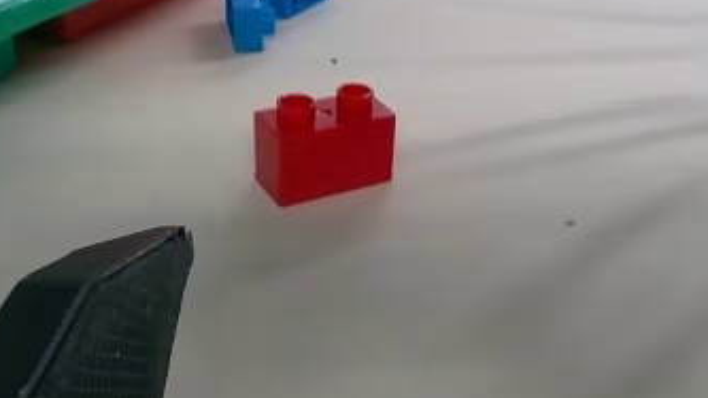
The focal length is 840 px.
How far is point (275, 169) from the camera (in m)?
0.202
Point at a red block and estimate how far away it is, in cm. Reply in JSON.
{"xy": [317, 147], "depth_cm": 20.3}
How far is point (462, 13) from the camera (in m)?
0.330
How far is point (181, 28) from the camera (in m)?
0.300
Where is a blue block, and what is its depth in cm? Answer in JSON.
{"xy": [251, 20], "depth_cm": 28.1}
